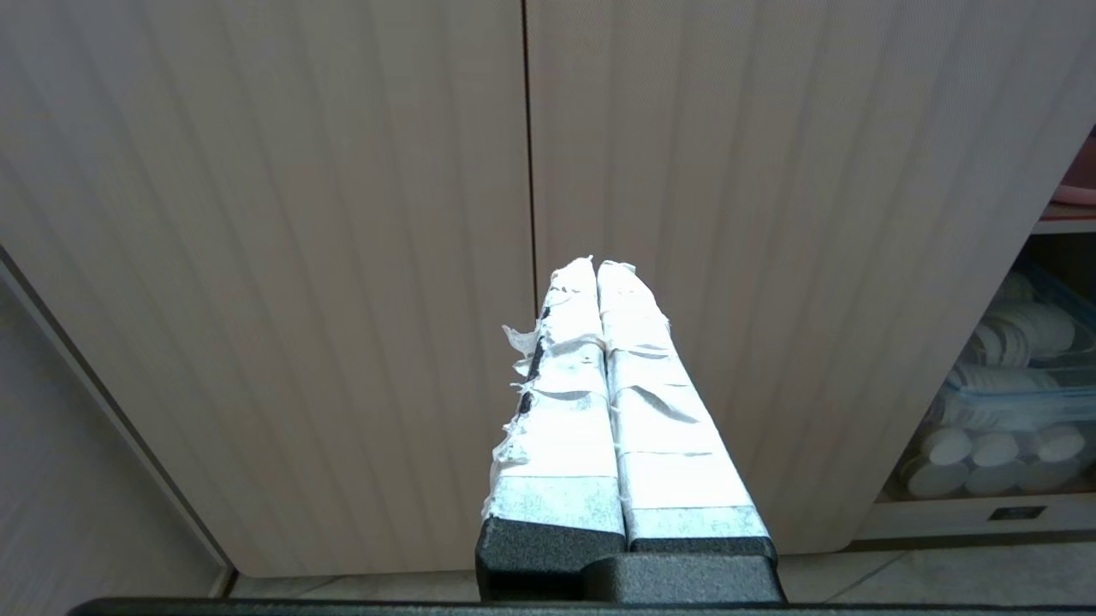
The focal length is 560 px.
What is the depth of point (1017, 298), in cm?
83.8
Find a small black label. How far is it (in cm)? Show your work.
Location: (1006, 512)
Edge pixels: (991, 514), (1041, 512)
Size in the image = √((1041 - 991)² + (514 - 512)²) = 50 px
Physical size ≈ 6.6 cm
Depth = focal length × physical size / size in the image = 560 × 6.6 / 50 = 73.9 cm
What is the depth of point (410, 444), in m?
0.597
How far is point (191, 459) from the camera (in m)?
0.610
